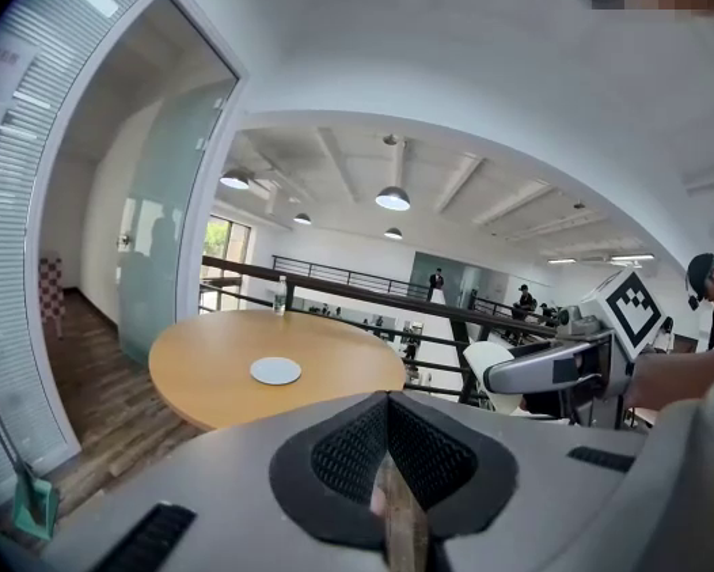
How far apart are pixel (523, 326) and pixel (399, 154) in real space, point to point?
12.8ft
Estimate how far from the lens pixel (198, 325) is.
2.6ft
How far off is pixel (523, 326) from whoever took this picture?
3.7ft
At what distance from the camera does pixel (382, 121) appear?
4.1ft
